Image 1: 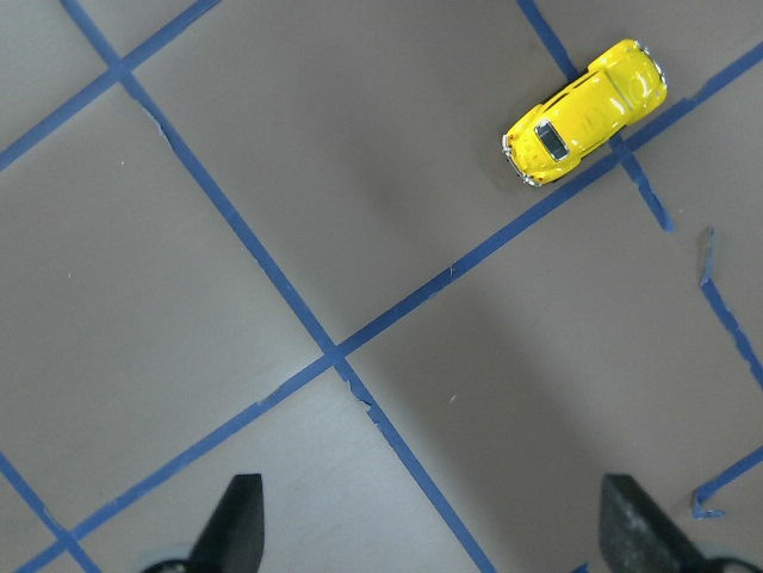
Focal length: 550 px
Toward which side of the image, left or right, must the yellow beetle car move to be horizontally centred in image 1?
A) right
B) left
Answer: B)
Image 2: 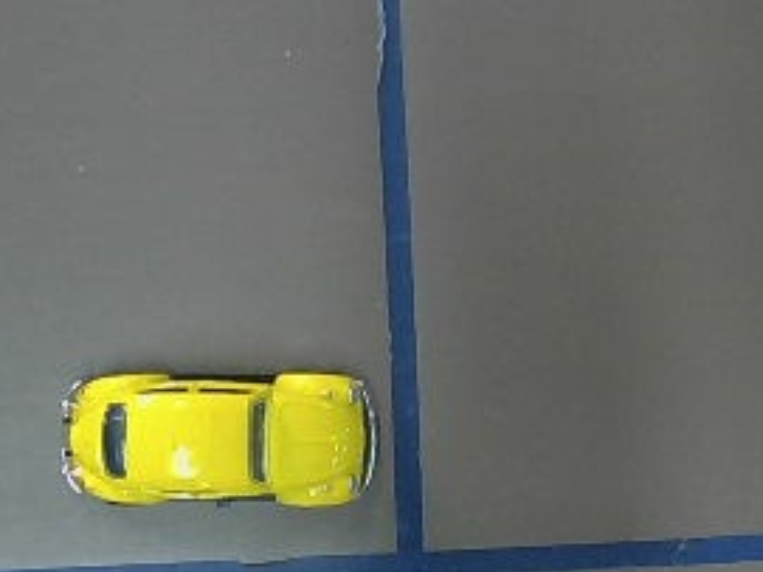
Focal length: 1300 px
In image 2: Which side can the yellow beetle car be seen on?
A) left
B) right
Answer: A)
